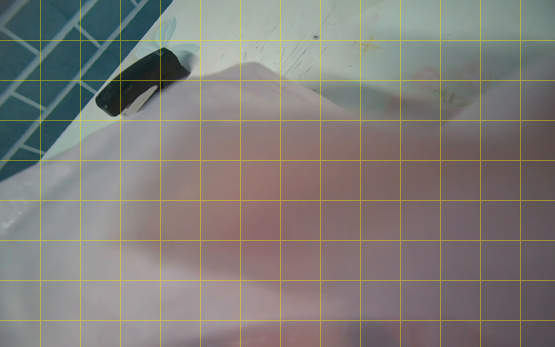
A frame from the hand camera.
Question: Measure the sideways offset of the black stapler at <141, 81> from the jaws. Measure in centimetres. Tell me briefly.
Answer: Just about 15.0 centimetres left.

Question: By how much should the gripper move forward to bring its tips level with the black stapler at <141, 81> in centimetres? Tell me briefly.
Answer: Something like 17.5 centimetres.

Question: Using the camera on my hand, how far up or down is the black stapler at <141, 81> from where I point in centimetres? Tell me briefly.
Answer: 8.3 centimetres up in the wrist view.

